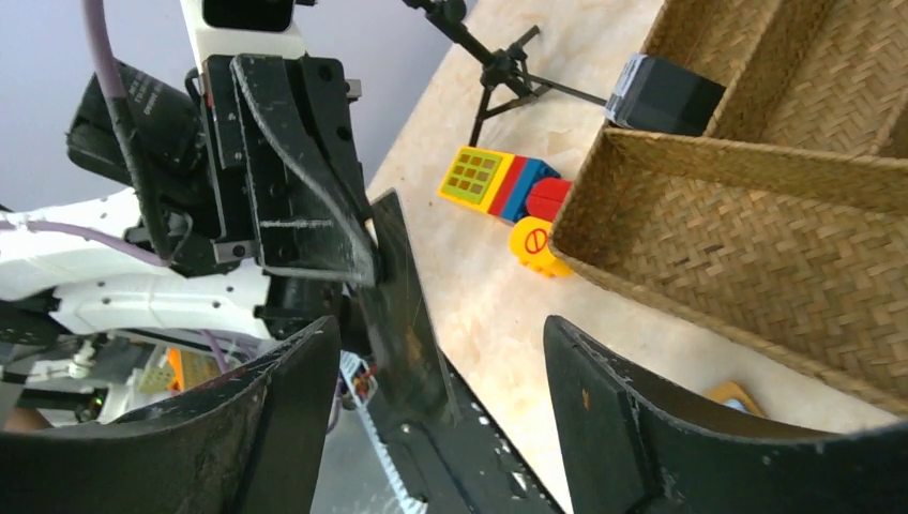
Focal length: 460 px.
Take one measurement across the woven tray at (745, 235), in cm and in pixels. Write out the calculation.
Real size ~ 10.7 cm
Opposite edges: (723, 335), (804, 151)
Size in pixels = sqrt((804 - 723)**2 + (335 - 151)**2) = 201 px
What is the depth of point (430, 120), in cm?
67.1
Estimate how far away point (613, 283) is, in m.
0.314
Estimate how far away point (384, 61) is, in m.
0.717
